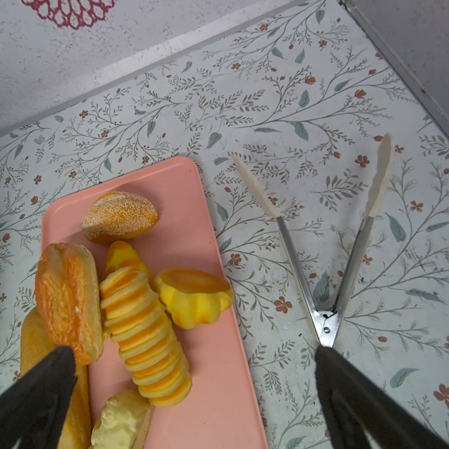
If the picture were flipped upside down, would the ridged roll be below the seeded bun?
No.
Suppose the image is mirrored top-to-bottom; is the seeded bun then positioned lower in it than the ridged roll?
Yes.
